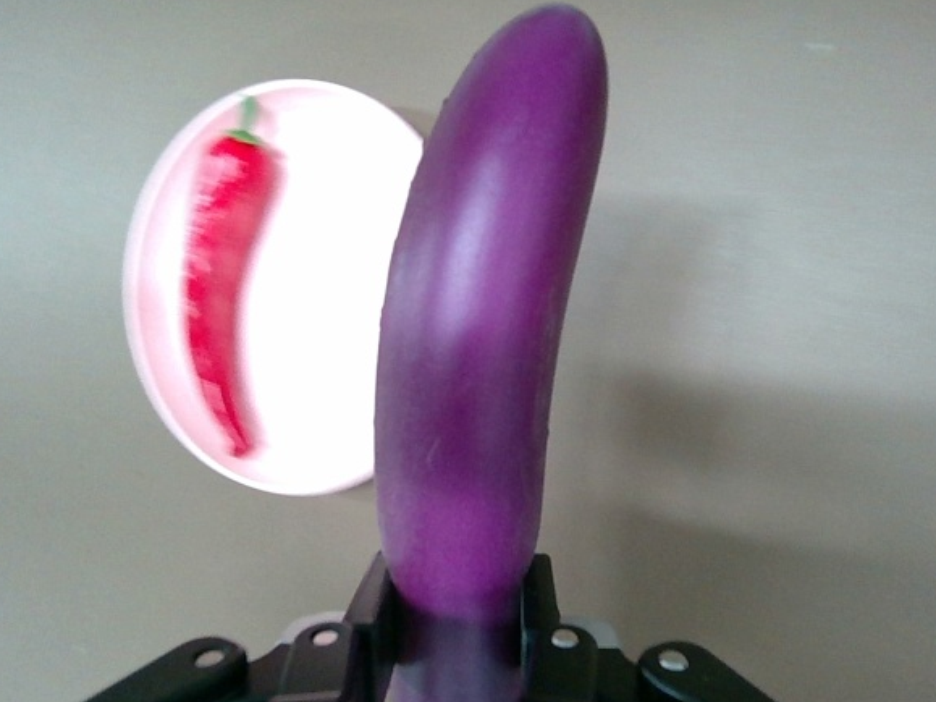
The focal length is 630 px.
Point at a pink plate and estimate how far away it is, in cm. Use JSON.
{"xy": [349, 154], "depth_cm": 30.4}
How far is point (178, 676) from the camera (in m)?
0.103
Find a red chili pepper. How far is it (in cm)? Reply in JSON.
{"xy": [238, 175], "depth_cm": 31.3}
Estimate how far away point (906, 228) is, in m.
0.231
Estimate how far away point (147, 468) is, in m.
0.368
